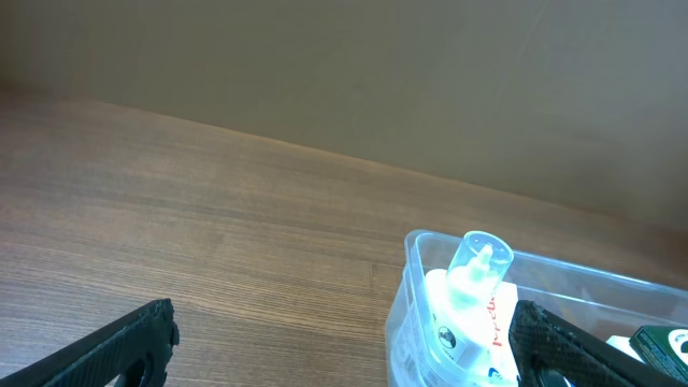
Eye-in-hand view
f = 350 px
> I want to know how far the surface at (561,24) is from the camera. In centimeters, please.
I'd estimate 50.6 centimeters.
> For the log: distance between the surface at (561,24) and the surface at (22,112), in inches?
~30.4 inches
